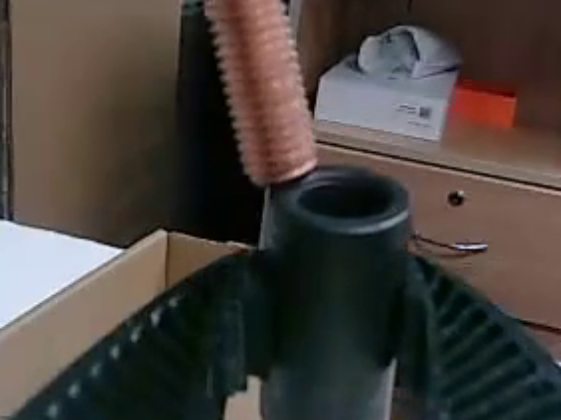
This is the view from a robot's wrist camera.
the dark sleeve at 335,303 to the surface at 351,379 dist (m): 0.012
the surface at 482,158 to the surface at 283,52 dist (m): 1.143
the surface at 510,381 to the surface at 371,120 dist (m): 1.232
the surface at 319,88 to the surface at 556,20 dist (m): 0.402
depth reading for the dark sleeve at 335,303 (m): 0.125
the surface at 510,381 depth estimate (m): 0.101
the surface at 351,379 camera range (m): 0.129
